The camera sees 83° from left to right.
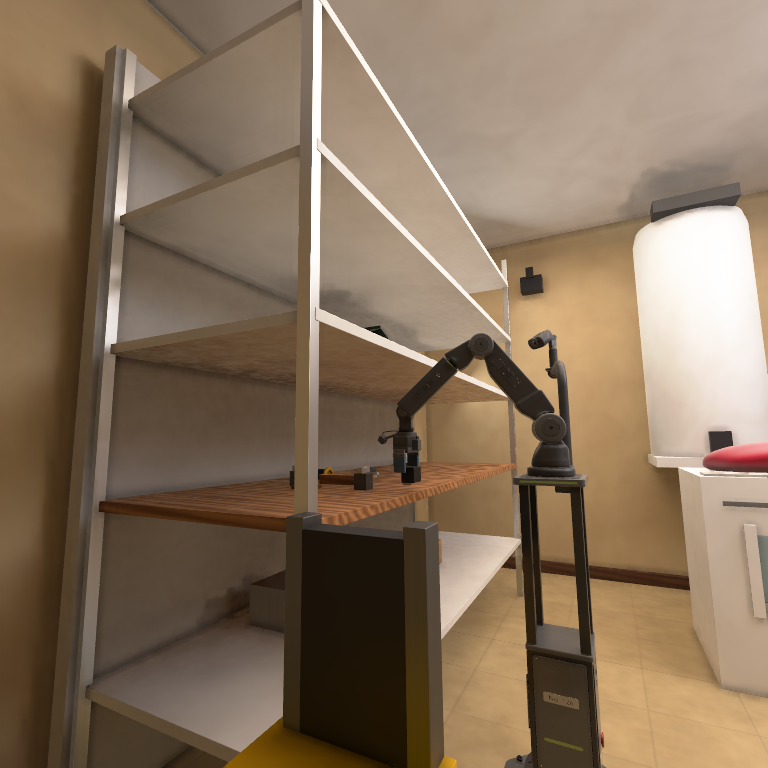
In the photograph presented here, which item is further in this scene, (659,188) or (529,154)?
(659,188)

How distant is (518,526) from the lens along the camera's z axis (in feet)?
9.39

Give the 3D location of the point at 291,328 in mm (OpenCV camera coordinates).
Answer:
(-220, -132, 1026)

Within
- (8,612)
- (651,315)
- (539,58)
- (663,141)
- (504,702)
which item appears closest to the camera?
(8,612)

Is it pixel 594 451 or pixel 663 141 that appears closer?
pixel 663 141

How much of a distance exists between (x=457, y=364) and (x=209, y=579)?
1.18 m

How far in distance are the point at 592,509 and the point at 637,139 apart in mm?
2468

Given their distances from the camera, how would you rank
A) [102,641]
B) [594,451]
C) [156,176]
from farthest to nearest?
[594,451]
[156,176]
[102,641]

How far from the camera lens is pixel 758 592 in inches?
68.18

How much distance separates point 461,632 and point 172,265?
2.23 m

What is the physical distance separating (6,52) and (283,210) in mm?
899

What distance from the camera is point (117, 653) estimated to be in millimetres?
1270

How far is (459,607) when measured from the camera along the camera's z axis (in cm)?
169.6

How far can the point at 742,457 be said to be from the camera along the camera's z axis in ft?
6.18

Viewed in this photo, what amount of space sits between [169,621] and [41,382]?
0.85 m

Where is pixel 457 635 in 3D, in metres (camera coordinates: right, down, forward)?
(0.386, 1.319, 2.266)

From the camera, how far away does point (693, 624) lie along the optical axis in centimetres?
232.4

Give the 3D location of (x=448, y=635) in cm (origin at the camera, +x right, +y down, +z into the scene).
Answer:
(33.9, 132.0, 226.7)

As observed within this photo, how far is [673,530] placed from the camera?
3007 mm

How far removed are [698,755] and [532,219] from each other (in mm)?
3148

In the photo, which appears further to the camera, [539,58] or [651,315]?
[651,315]

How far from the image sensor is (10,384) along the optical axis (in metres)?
1.19

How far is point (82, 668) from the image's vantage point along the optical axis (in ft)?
3.84
